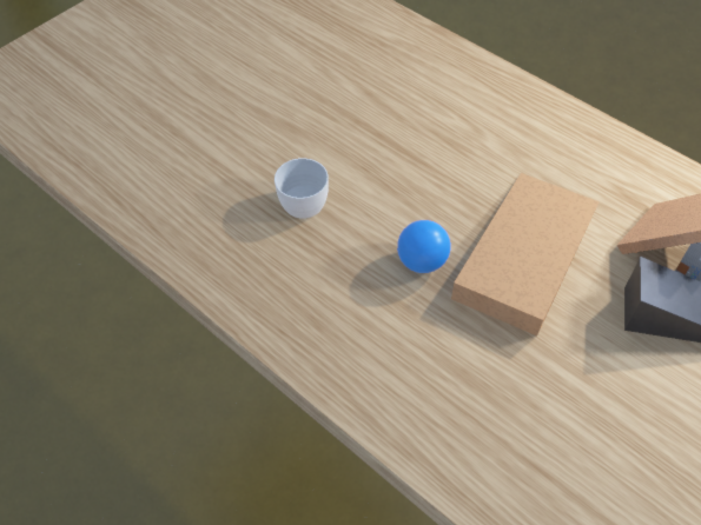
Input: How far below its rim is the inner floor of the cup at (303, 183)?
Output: ~3.9 centimeters
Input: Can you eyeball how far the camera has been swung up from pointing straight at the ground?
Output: ~36°
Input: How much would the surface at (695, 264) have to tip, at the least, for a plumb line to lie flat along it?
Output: ~0°
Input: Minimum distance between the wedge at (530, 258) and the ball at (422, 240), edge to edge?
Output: ~2.0 centimeters
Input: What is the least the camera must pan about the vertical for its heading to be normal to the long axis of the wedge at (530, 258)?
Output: ~62°
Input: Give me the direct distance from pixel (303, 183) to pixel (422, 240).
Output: ~18.4 centimeters
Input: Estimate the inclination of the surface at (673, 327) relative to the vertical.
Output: ~0°
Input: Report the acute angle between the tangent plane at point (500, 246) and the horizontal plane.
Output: ~9°
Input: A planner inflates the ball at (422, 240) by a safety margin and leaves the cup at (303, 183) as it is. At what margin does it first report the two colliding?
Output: ~10.0 centimeters
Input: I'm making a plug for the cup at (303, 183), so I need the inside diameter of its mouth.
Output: ~5.8 centimeters
